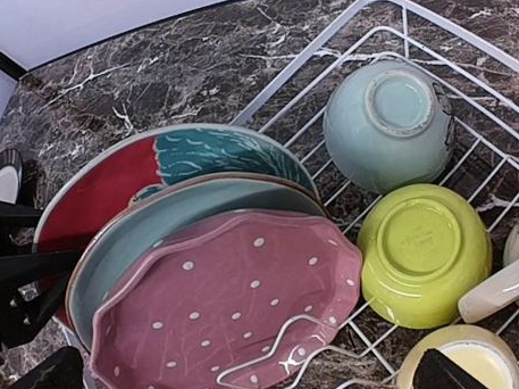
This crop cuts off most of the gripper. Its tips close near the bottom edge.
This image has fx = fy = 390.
How far should you strafe to line up with the lime-green bowl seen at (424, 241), in centimeters? Use signs: + is left.

-11.7

Determine whether the pink plate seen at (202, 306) is within 9.1 cm of the end-effector fingertips.

no

From the camera, how far is the lime-green bowl, in centimeters?

24.3

